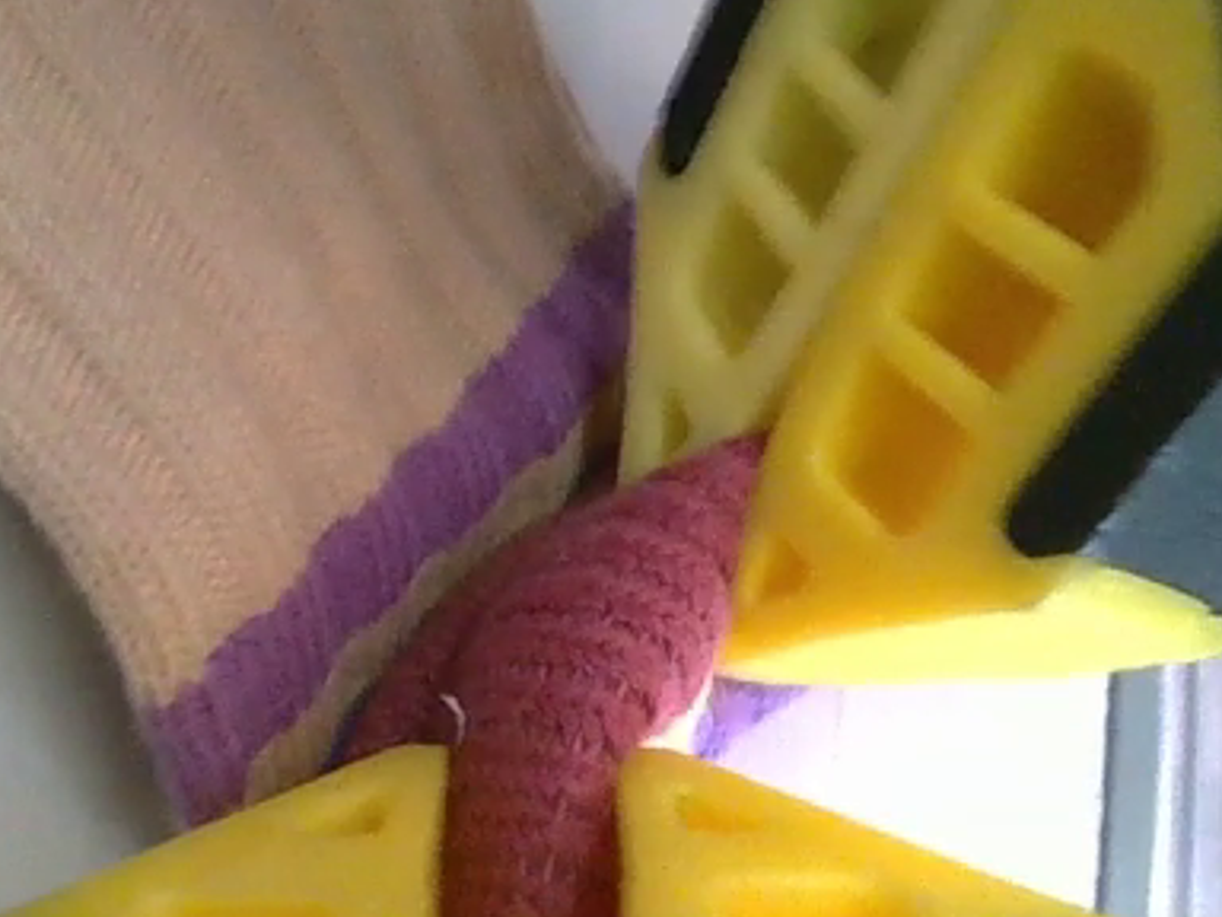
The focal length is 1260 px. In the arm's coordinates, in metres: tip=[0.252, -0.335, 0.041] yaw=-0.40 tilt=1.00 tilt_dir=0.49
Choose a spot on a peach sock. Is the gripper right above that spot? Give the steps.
Peach sock: at (128, 163)
Going straight down, the gripper lands at: (330, 798)
Offset right in the image ≈ -0.025 m
Offset up in the image ≈ 0.052 m
Image right, in the arm's axes = (cos(yaw), sin(yaw)) = (cos(-0.40), sin(-0.40)) = (0.921, -0.389)
Image up, in the arm's axes = (-sin(yaw), cos(yaw)) = (0.389, 0.921)
Move = offset right · image right + offset up · image up = -0.025 · (0.921, -0.389) + 0.052 · (0.389, 0.921) = (-0.003, 0.058) m
New position = tip + move = (0.252, -0.335) + (-0.003, 0.058) = (0.249, -0.277) m
Length of the move = √((-0.003)² + 0.058²) = 0.058 m
Lined up (within 0.02 m)? 0.058 ≥ 0.02, so no
